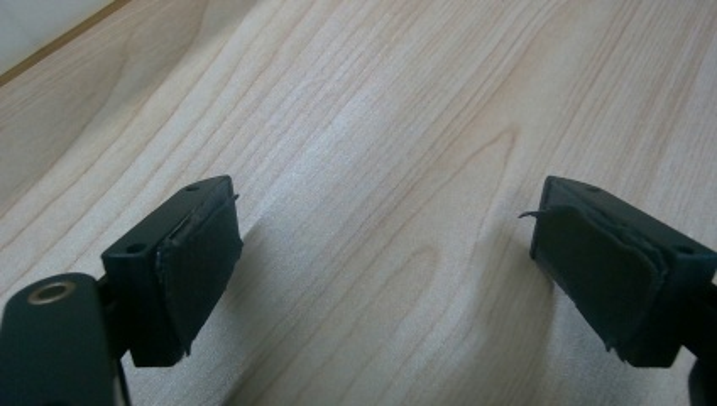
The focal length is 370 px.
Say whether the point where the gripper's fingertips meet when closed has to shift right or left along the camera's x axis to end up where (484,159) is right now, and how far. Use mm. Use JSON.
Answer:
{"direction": "right", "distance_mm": 29}

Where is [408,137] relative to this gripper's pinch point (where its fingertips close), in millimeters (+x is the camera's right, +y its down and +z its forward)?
(6, -23, 5)

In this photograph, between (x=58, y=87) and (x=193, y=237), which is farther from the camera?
(x=58, y=87)

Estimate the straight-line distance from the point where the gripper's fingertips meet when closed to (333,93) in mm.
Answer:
44

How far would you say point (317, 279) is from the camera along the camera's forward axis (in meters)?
0.098

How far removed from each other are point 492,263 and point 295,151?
67 millimetres

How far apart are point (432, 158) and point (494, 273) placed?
3.8 centimetres

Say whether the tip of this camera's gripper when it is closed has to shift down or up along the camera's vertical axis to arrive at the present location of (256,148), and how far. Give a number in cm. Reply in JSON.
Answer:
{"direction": "up", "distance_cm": 1.9}

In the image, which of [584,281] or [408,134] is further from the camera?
[408,134]

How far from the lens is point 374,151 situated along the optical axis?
11.4 centimetres

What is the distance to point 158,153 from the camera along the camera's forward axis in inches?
4.49

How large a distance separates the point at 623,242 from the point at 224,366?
90 mm

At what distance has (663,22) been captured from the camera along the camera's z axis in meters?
0.138

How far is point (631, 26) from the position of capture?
13.7 centimetres

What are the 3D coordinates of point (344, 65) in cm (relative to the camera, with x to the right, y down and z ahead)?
(-0.5, -4.8, 12.9)

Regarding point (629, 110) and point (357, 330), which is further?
point (629, 110)

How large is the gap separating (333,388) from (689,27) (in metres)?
0.176

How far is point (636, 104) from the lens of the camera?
0.122 meters

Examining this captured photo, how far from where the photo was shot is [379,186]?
0.358 feet

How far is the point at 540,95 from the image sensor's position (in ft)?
0.405

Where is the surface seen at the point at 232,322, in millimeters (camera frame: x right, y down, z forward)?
(-32, 31, 94)

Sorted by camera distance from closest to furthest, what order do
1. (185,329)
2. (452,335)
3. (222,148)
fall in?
1. (185,329)
2. (452,335)
3. (222,148)

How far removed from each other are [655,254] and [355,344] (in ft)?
0.212

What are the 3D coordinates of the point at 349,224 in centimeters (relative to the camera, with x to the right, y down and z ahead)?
(-0.3, 0.6, 10.4)

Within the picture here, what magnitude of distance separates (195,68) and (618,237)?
0.435 ft

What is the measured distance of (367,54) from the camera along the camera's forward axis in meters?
0.131

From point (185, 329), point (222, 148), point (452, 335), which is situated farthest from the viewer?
point (222, 148)
